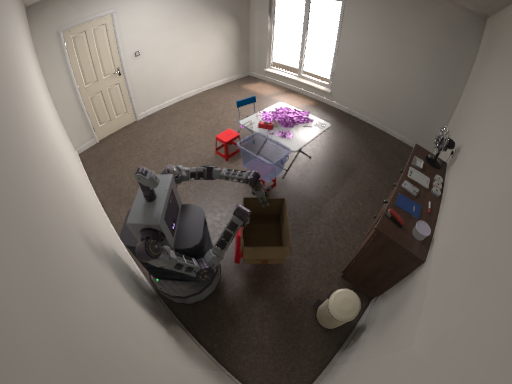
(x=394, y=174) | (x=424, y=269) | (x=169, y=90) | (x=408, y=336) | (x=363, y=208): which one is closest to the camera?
(x=408, y=336)

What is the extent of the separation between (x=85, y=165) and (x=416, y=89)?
5.323 meters

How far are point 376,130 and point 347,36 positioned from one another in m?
1.742

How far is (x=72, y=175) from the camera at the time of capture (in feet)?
4.354

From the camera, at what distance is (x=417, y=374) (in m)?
0.457

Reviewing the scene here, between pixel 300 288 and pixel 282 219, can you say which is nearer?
pixel 282 219

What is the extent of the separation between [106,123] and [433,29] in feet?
17.642

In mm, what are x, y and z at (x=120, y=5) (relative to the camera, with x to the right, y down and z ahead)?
(-2021, -2781, 2194)

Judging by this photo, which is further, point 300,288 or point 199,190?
point 199,190

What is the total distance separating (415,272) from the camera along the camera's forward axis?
1189 mm

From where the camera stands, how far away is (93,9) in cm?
193.4

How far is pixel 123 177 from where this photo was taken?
268.4 cm

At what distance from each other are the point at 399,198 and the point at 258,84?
4.170m

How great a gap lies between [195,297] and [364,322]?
134.2 cm

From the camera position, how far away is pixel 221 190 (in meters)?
2.568

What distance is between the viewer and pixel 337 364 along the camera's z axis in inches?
48.95

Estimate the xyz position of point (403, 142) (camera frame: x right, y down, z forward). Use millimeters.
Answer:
(2614, -877, 3432)

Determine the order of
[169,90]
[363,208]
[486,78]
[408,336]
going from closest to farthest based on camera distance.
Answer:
[408,336]
[486,78]
[363,208]
[169,90]

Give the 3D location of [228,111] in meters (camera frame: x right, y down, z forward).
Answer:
(-0.477, -1.398, 3.808)

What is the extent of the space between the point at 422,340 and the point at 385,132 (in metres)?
3.822

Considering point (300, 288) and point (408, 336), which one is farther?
point (300, 288)

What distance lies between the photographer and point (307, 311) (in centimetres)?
168.9

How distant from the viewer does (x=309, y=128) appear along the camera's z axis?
8.167 ft
